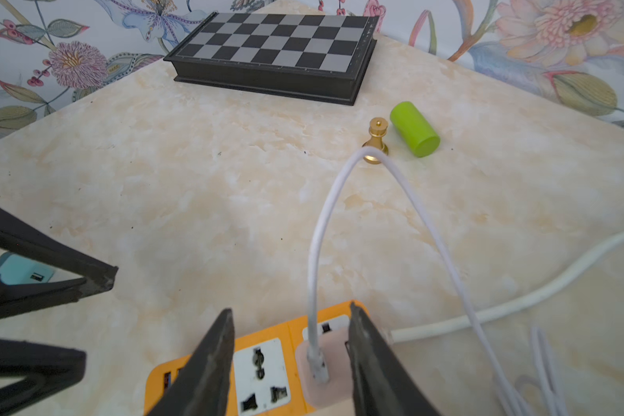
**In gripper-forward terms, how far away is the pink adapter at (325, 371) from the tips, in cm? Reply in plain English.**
In the gripper's forward direction, the gap from the tips to the pink adapter at (325, 371) measures 1.4 centimeters.

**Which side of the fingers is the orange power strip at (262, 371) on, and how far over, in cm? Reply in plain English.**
Compared with the fingertips, the orange power strip at (262, 371) sits off to the side by 2.0 centimeters left.

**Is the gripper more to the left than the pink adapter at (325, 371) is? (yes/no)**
yes

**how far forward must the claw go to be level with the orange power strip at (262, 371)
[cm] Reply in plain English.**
The along-axis distance from the fingertips to the orange power strip at (262, 371) works out to 3.7 centimeters.

